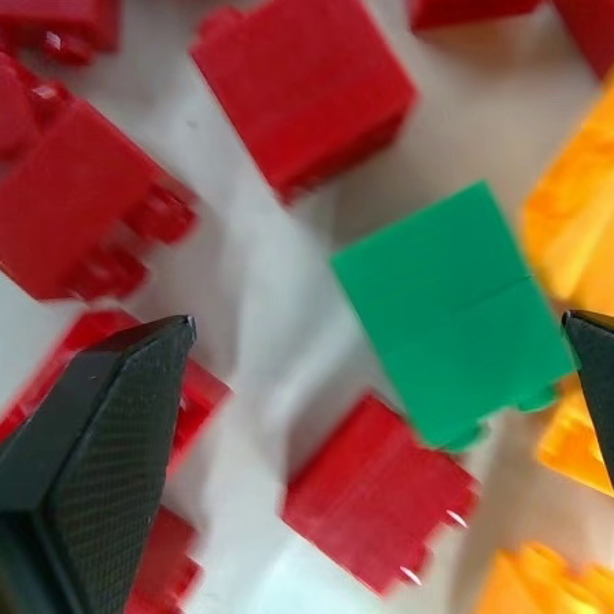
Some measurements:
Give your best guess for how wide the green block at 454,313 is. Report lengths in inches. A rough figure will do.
1

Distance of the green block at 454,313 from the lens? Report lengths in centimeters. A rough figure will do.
9

